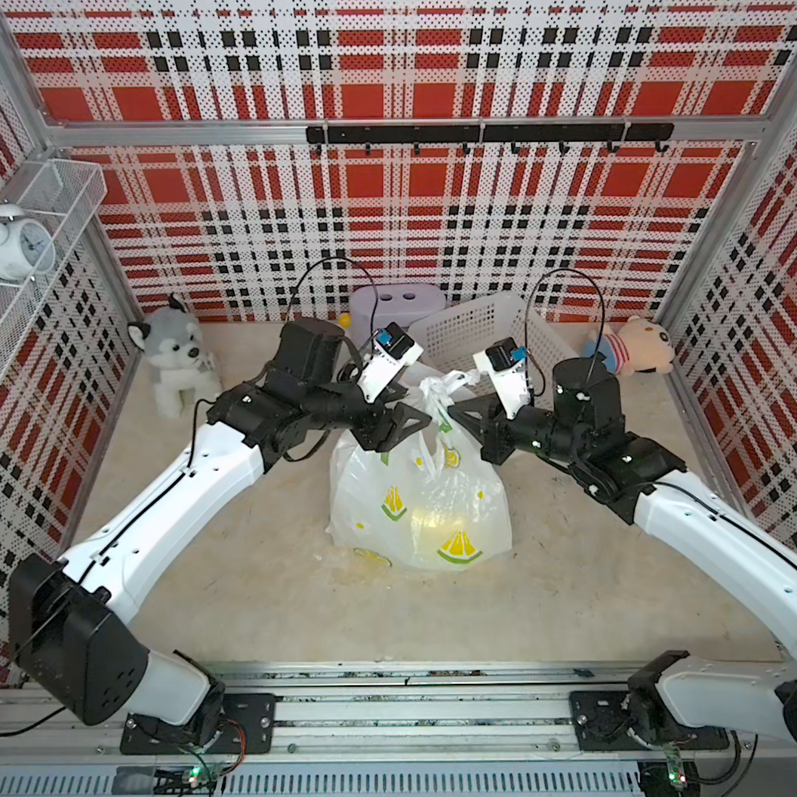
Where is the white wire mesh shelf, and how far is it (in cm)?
(65, 195), 91.8 cm
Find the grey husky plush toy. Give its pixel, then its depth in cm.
(186, 370), 100.9 cm
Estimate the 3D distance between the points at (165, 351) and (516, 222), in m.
0.708
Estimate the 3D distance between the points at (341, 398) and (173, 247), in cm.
66.7
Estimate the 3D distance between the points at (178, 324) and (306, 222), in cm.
31.6
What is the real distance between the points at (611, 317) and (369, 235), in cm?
59.4
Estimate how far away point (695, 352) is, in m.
1.178
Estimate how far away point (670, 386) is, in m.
1.156
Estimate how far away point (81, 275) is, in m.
1.057
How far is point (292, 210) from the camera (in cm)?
106.0
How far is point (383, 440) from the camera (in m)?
0.669
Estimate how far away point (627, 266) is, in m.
1.174
